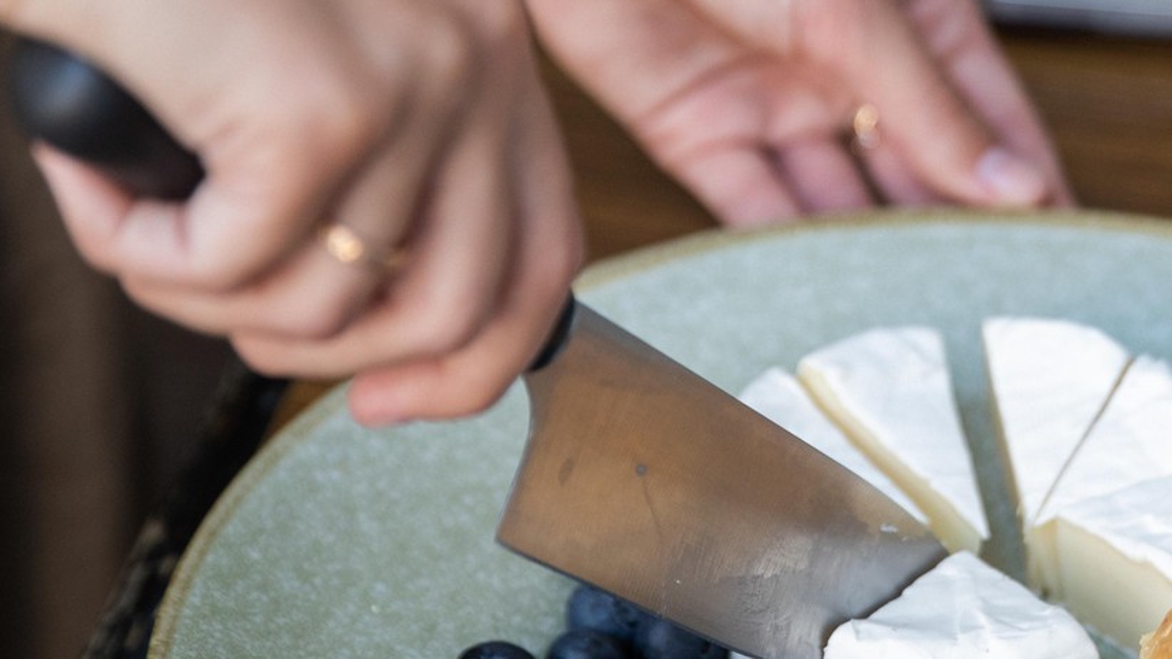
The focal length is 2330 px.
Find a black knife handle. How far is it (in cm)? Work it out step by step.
Position in the image: (131, 135)
Endpoints: (9, 74), (561, 345)
Size in pixels = √((561 − 9)² + (345 − 74)²) = 615 px
Actual size ≈ 11.5 cm
Depth = focal length × actual size ÷ size in pixels = 2330 × 11.5 ÷ 615 = 43.6 cm
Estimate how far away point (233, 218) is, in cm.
44.5
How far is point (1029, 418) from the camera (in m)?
0.620
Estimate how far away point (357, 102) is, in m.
0.449
